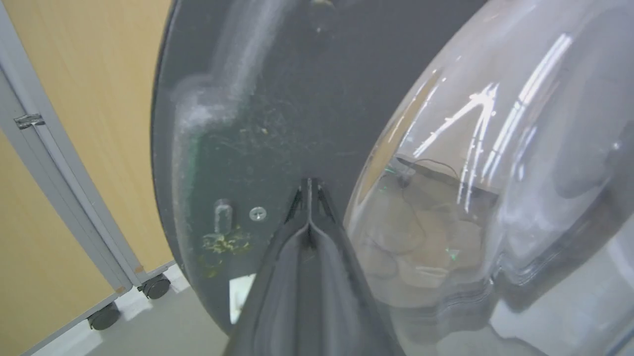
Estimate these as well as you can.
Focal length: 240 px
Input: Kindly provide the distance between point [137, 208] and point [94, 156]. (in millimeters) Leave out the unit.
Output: 138
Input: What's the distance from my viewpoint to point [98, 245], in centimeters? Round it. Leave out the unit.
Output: 48
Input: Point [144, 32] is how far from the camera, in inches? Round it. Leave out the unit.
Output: 15
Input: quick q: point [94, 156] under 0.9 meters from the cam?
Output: yes
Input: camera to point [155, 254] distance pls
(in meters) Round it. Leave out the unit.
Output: 0.58
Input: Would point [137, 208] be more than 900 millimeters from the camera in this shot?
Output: no
